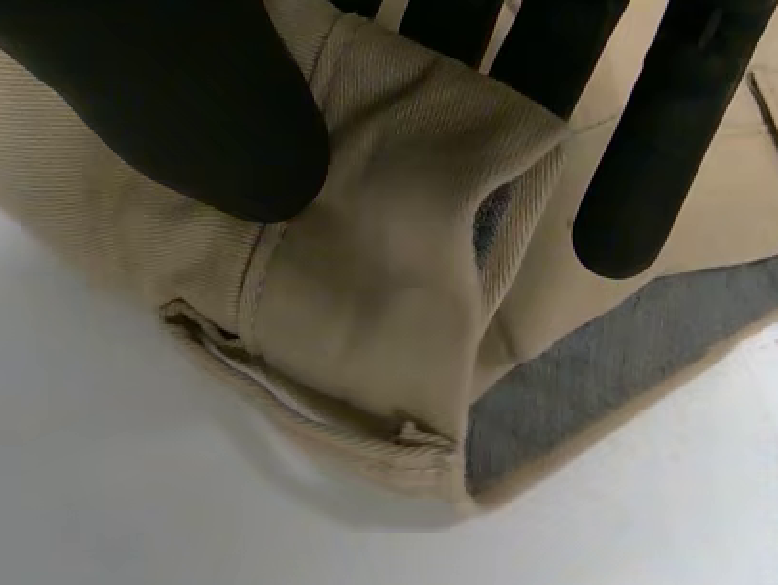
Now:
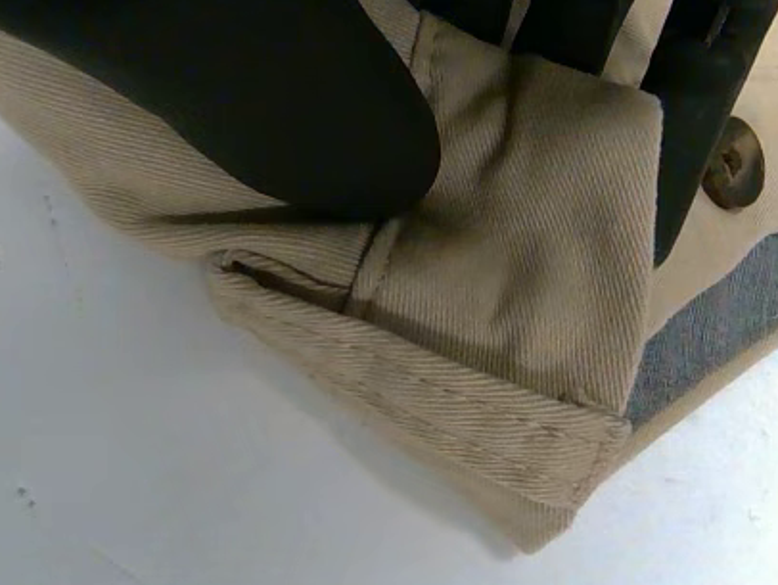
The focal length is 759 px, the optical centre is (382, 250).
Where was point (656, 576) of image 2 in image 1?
[565, 573]
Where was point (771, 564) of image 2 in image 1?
[667, 566]
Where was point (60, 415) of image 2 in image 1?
[92, 437]
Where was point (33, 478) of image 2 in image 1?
[72, 485]
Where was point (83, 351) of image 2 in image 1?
[110, 388]
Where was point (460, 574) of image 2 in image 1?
[401, 566]
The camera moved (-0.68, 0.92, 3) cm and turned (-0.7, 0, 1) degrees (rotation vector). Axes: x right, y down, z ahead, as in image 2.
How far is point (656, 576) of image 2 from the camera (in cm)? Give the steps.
Match in image 1: (565, 573)
Lens distortion: small
Corrected for the turn = (565, 573) rotated by (0.7, 0, -1) degrees = (570, 559)
Disparity in x = 570 - 656 = -86 px
Pixels from centre = 570 - 382 = 188 px
Depth = (focal length * move right - pixels from centre * move ahead) / disparity = (759 * (-0.68) - 188 * 3) / (-86) = (-516.12 - 564) / (-86) = -1080.12 / (-86) = 12.6 cm
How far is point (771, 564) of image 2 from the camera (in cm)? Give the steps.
Match in image 1: (667, 566)
Lens distortion: small
Corrected for the turn = (667, 566) rotated by (0.7, 0, -1) degrees = (671, 550)
Disparity in x = 671 - 771 = -100 px
Pixels from centre = 671 - 382 = 289 px
Depth = (focal length * move right - pixels from centre * move ahead) / disparity = (759 * (-0.68) - 289 * 3) / (-100) = (-516.12 - 867) / (-100) = -1383.12 / (-100) = 13.8 cm
